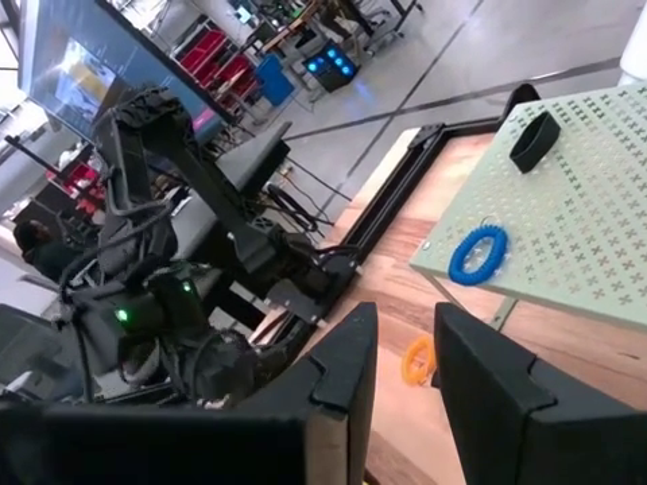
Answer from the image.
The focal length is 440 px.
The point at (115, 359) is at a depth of 0.409 m.
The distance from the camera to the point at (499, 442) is 0.064 m.
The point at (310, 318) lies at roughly 0.711 m from the camera.
